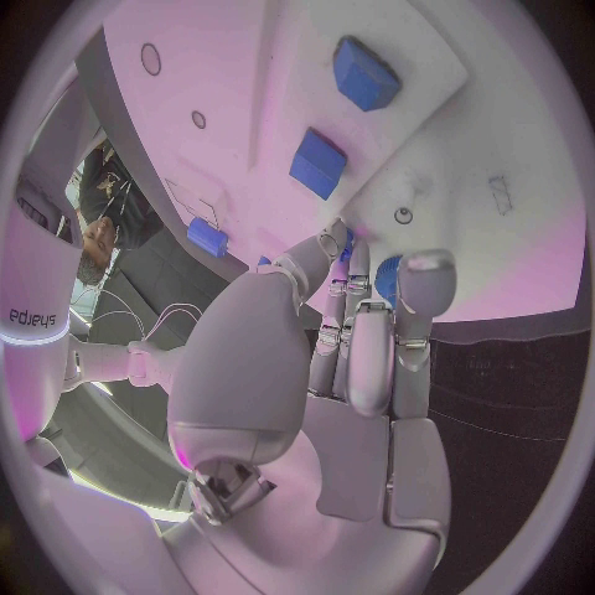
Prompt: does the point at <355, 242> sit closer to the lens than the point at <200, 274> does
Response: yes

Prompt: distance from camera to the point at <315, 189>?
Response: That's 2.8 in.

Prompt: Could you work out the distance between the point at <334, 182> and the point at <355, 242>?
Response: That's roughly 2.7 in.

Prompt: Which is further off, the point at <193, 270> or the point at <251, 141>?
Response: The point at <193, 270> is deeper.

